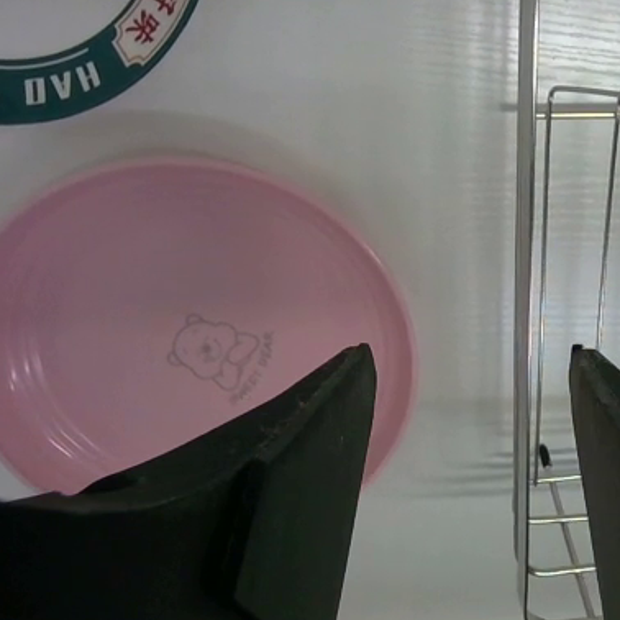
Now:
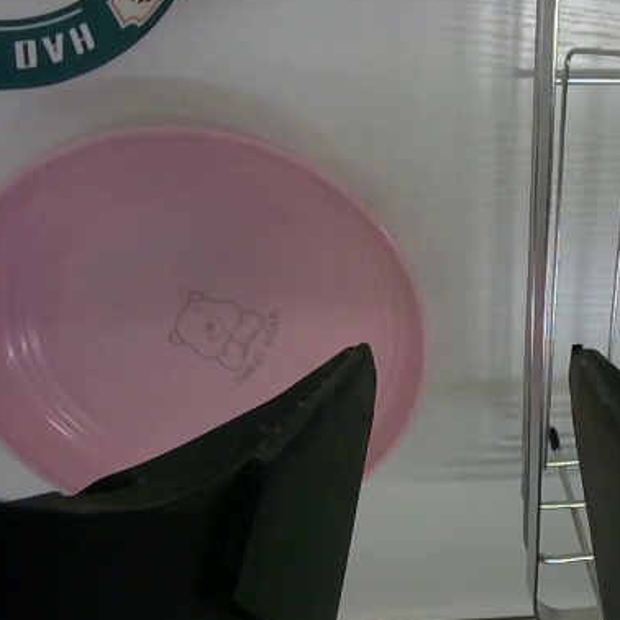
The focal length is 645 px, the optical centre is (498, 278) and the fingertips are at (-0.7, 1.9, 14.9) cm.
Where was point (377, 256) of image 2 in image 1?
[368, 279]
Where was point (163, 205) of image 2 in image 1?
[162, 232]
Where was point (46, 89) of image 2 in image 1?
[54, 123]
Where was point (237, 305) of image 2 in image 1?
[232, 327]
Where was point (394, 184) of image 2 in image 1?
[384, 210]
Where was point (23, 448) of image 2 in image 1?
[24, 467]
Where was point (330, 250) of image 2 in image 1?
[322, 273]
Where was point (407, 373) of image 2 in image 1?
[398, 391]
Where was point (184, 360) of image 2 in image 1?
[181, 380]
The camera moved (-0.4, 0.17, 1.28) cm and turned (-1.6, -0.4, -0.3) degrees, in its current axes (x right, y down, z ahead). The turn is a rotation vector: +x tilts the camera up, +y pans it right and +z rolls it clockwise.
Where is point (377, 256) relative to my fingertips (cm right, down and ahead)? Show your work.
Same point in image 1: (368, 279)
Lens distortion: small
With the camera's turn undone = (368, 279) rotated by (1.6, 0.4, 0.3) degrees = (373, 260)
Parallax in x = 373 - 377 = -4 px, too small to triangulate
Depth by eye ≈ 29.7 cm
Right of the camera = (x - centre x) × depth / focal length = (377 - 498) × 29.7 / 645 = -5.6 cm
Down from the camera = (y - centre y) × depth / focal length = (256 - 278) × 29.7 / 645 = -1.0 cm
Offset = (right, down, depth) - fingertips = (-5.6, -1.0, 29.7) - (-0.7, 1.9, 14.9) = (-4.9, -2.9, 14.8) cm
Between the fingers? no
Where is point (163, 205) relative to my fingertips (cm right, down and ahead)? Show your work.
Same point in image 1: (162, 232)
Lens distortion: small
With the camera's turn undone = (162, 232) rotated by (1.6, 0.4, 0.3) degrees = (167, 212)
Parallax in y = 212 - 205 = 7 px, too small to triangulate
Depth by eye ≈ 27.3 cm
Right of the camera = (x - centre x) × depth / focal length = (163 - 498) × 27.3 / 645 = -14.2 cm
Down from the camera = (y - centre y) × depth / focal length = (205 - 278) × 27.3 / 645 = -3.1 cm
Offset = (right, down, depth) - fingertips = (-14.2, -3.1, 27.3) - (-0.7, 1.9, 14.9) = (-13.5, -5.0, 12.4) cm
Between the fingers? no
